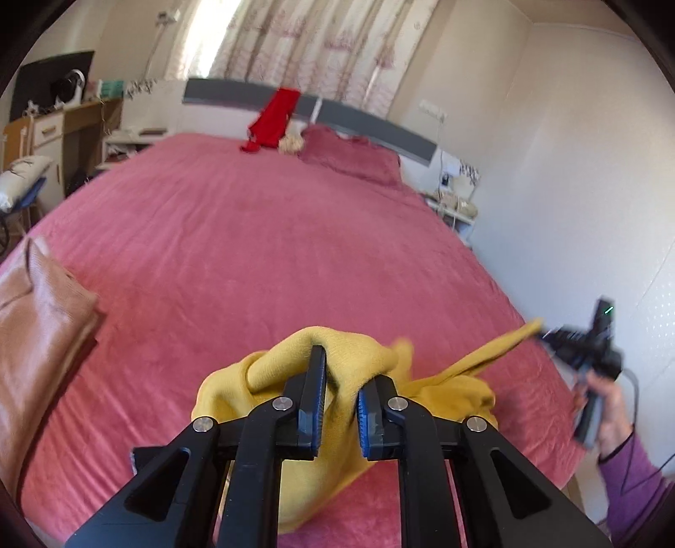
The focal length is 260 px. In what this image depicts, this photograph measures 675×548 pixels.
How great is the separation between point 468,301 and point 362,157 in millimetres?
1136

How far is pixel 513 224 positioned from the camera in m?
1.48

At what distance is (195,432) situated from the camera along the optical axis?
0.06 metres

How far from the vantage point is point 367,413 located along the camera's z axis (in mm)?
78

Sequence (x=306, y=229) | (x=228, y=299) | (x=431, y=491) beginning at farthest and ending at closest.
(x=306, y=229) > (x=228, y=299) > (x=431, y=491)

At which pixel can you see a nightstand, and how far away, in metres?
(460,217), 1.827 metres

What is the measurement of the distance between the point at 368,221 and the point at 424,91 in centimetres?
138.7

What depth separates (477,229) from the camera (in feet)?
5.96

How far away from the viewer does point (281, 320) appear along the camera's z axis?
0.42 meters

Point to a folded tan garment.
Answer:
(34, 329)

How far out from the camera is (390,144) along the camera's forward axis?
1.59 m

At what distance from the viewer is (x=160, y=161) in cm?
77.8

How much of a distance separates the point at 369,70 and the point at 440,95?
586 millimetres

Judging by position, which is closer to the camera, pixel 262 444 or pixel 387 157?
pixel 262 444

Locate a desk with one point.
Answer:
(55, 127)

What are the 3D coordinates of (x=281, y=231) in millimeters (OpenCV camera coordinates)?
(-145, -132, 643)

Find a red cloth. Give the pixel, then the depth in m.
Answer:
[274,118], 1.284 m

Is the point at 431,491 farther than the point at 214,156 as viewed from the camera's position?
No

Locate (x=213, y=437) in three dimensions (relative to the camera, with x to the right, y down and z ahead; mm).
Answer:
(-37, 46, 61)

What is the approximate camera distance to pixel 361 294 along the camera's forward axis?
55.9 centimetres

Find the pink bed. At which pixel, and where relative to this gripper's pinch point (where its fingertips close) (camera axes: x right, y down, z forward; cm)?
(274, 253), offset (-13.9, -10.1, 43.0)

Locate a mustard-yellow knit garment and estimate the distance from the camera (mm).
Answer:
(355, 350), 103 mm

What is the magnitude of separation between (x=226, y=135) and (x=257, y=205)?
1.03 m
